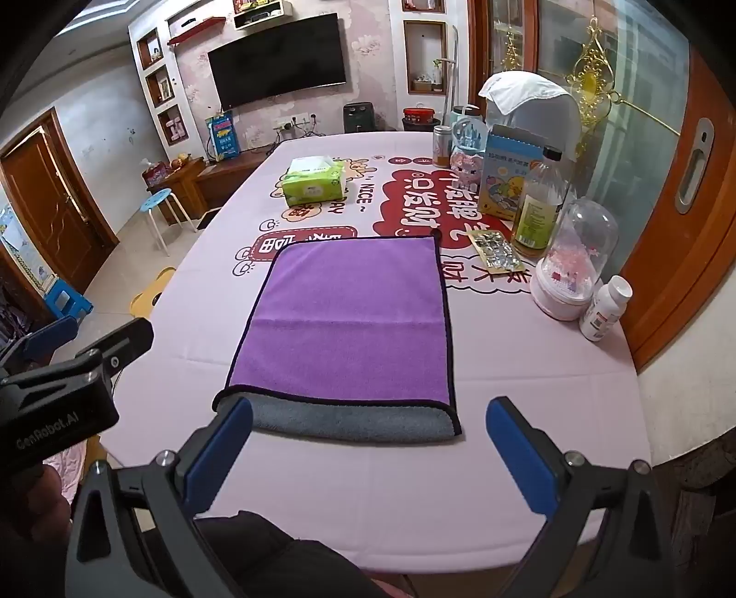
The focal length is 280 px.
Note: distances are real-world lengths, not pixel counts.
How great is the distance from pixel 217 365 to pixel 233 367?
3.4 centimetres

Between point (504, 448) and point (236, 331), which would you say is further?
point (236, 331)

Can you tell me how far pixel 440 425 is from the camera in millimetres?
282

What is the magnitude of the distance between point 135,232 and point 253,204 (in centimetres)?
300.9

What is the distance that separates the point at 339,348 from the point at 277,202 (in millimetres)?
454

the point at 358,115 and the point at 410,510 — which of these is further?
the point at 358,115

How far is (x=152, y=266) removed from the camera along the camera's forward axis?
182.2 centimetres

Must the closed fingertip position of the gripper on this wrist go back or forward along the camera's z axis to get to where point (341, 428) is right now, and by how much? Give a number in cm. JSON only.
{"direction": "forward", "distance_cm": 16.4}

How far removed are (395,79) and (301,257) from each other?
1.93m

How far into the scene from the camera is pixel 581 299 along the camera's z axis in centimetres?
32.4

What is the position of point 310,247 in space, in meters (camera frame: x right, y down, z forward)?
(-0.107, -0.125, 0.491)

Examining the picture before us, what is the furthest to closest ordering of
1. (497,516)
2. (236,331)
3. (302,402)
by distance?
(236,331)
(302,402)
(497,516)

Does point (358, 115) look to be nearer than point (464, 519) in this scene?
No

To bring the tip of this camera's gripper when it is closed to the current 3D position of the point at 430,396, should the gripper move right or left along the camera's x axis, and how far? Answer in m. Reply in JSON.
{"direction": "right", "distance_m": 0.070}

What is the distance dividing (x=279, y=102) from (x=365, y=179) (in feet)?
6.30

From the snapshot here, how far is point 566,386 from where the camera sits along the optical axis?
300 millimetres

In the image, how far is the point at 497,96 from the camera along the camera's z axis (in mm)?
447

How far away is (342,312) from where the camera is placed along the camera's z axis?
398 millimetres

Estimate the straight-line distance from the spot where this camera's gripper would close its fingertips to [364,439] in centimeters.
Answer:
18.7

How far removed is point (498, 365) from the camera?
1.089 feet

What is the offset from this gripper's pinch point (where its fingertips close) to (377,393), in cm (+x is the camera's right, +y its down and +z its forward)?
(0.9, 5.4, 19.4)

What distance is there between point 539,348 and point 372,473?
27.3 cm

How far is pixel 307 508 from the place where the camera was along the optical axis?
249 millimetres

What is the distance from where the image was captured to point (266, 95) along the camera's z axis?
5.362 ft

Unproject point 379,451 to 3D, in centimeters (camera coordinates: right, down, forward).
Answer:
(1.1, 14.9, 28.5)

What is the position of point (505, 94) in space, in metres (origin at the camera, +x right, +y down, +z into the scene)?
(0.305, -0.499, 0.428)

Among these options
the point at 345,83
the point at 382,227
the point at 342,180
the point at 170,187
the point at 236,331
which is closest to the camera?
the point at 236,331
